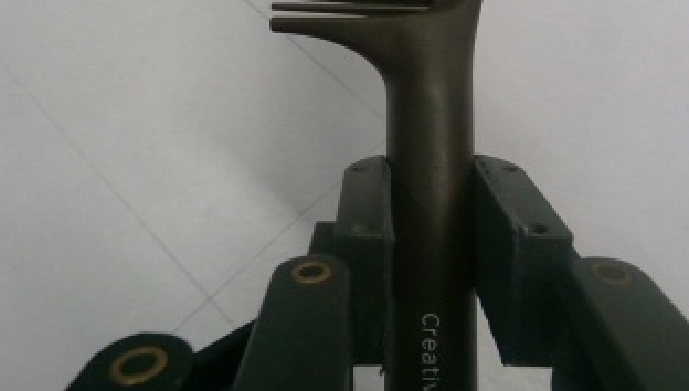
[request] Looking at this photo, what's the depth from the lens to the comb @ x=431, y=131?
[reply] 8.6 cm
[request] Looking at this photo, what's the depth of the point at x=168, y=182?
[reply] 18.7 cm
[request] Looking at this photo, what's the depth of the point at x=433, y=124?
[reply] 8.6 cm
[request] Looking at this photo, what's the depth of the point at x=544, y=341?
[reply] 7.2 cm
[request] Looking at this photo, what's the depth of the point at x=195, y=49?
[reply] 20.7 cm
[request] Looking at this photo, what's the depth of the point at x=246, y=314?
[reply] 17.1 cm
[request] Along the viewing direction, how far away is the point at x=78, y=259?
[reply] 17.9 cm
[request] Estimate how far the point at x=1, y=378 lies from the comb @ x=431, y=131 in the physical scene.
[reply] 16.5 cm
